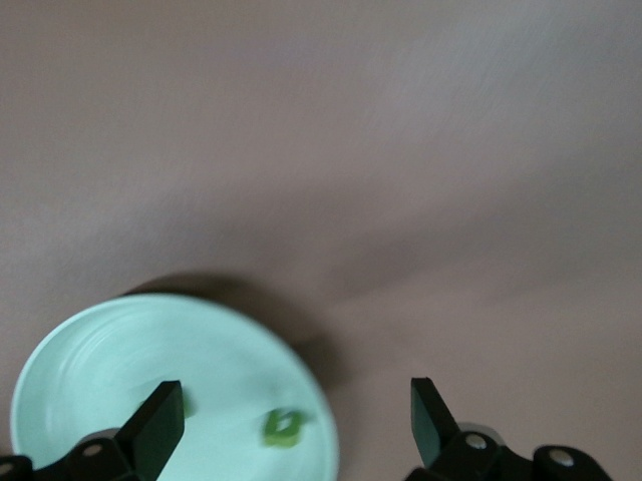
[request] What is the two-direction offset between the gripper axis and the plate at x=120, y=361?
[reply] The gripper should go 140 millimetres left and 44 millimetres down.
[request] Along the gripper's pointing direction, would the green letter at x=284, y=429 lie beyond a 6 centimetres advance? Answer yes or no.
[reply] Yes.
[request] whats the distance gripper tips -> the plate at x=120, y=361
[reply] Distance is 191 millimetres.
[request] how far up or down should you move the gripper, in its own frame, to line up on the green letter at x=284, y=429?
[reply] Shift 93 millimetres down.
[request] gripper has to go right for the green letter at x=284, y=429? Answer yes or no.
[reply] No.
